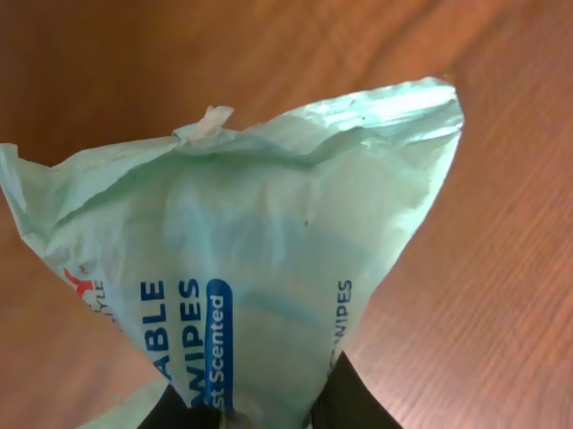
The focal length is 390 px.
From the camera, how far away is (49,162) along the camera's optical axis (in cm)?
14.1

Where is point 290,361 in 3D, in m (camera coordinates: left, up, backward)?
(-0.001, -0.025, -0.065)

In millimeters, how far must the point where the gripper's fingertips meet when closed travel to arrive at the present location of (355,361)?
111

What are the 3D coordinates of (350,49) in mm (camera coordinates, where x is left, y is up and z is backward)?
(-28, 74, -176)

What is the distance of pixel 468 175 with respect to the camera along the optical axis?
201 mm

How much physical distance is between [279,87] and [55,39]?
90 millimetres

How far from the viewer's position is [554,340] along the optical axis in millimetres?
227

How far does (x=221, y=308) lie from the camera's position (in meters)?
0.063

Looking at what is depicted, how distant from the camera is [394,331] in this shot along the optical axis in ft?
0.641

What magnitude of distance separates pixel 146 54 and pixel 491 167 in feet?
0.566

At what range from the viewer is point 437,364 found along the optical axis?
0.672 feet

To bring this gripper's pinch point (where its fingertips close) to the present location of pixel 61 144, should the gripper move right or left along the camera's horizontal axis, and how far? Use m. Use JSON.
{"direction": "left", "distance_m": 0.078}

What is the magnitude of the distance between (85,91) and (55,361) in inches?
4.29

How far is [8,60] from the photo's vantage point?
134mm

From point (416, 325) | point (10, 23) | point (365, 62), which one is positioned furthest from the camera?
point (416, 325)

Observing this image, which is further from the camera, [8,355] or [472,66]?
[472,66]

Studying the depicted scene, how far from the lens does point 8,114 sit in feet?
0.445

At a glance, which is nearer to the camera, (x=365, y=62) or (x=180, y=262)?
(x=180, y=262)

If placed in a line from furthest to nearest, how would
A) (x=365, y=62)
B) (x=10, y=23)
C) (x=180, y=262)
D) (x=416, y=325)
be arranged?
(x=416, y=325)
(x=365, y=62)
(x=10, y=23)
(x=180, y=262)

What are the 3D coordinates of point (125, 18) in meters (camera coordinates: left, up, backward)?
(0.063, 0.077, -0.146)

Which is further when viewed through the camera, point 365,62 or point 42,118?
point 365,62

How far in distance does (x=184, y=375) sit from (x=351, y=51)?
0.158m

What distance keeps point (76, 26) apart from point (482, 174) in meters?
0.196

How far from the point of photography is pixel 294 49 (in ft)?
0.551

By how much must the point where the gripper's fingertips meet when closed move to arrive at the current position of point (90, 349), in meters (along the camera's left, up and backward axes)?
(0.071, -0.021, -0.057)

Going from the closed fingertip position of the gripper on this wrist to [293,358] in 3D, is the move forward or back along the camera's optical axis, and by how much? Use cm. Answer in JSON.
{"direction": "back", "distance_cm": 2.9}

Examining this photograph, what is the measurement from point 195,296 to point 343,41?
0.149m
